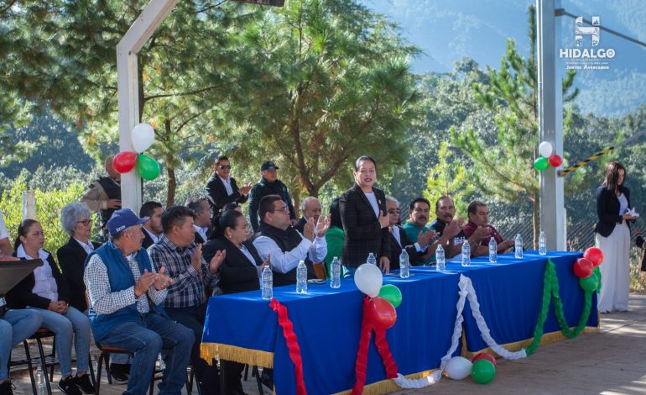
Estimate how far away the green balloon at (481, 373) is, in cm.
553.1
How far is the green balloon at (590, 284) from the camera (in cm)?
725.4
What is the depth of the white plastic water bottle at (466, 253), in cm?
643.4
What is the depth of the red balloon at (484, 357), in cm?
567.6
